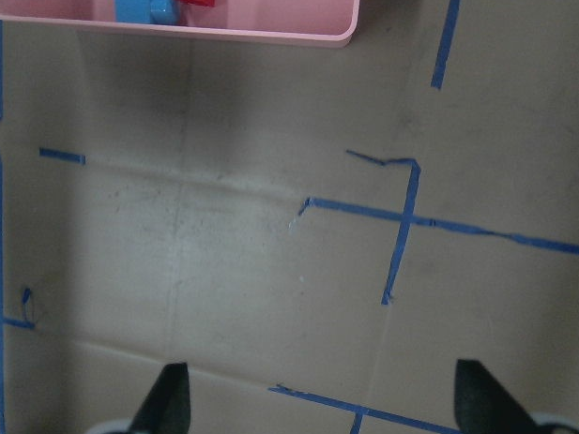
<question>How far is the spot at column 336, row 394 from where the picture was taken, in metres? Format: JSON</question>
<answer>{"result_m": 0.521}</answer>
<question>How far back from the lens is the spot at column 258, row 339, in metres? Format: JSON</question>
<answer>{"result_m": 0.524}</answer>
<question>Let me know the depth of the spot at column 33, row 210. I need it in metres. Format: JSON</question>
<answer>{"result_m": 0.540}</answer>
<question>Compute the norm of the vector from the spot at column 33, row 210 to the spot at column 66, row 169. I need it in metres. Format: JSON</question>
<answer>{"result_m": 0.075}</answer>
